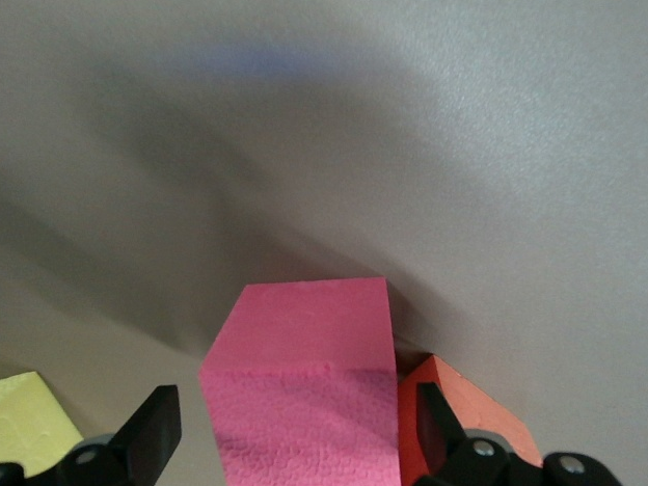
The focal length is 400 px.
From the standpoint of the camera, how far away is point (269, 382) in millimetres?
119

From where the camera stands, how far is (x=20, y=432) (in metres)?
0.19

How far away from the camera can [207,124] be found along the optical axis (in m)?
0.15

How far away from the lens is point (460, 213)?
0.15 metres

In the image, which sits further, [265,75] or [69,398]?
[69,398]

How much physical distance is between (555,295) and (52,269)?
8.61 inches

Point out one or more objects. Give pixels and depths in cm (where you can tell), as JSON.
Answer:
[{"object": "deep pink block", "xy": [303, 399], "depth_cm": 12.1}, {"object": "orange-red block", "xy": [459, 407]}]

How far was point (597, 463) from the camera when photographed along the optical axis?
94 mm

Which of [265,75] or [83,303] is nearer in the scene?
[265,75]

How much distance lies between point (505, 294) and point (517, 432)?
0.06 meters

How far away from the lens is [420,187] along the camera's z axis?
0.15 meters

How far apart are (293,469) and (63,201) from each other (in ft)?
0.46

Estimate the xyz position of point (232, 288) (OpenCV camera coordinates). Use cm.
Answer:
(-4.0, 2.0, 17.6)

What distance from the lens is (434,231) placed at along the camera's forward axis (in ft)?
0.51

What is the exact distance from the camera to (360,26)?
13.4 cm

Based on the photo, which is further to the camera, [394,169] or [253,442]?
[394,169]

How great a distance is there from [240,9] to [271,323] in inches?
4.26

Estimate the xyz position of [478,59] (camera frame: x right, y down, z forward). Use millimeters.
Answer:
(52, -61, 133)
